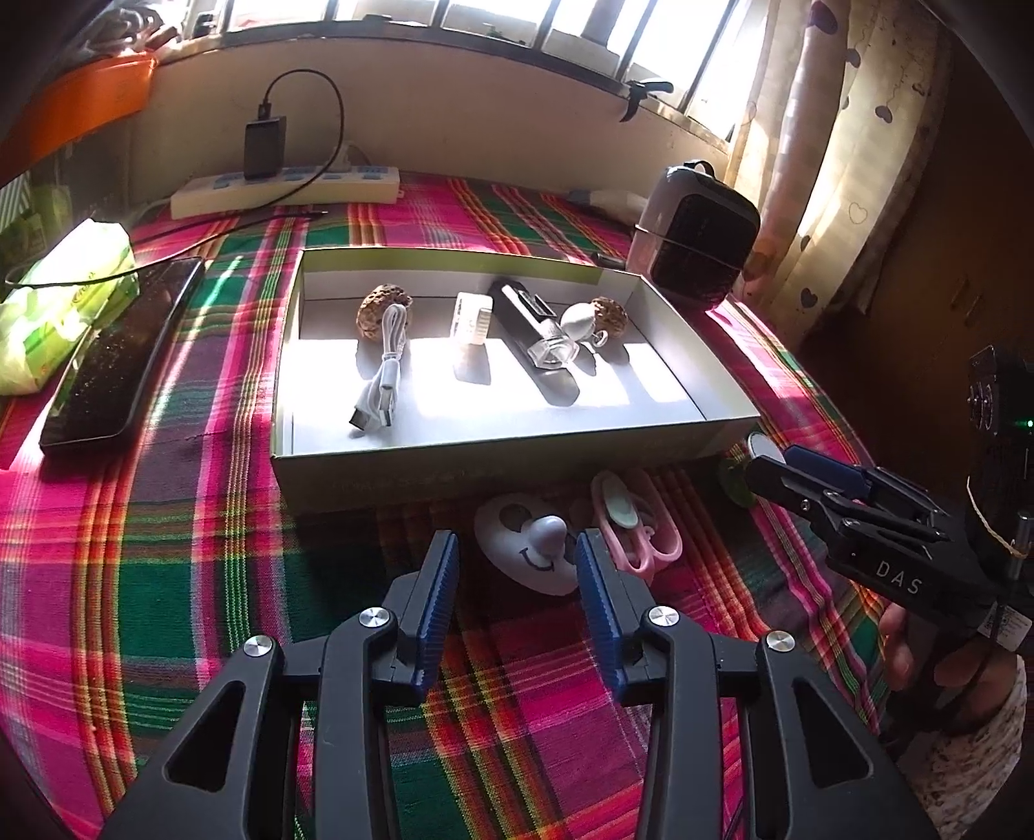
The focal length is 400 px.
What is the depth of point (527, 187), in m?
0.51
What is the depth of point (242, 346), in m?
0.17
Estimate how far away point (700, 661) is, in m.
0.06
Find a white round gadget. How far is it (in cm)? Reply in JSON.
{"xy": [518, 532], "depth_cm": 13.2}
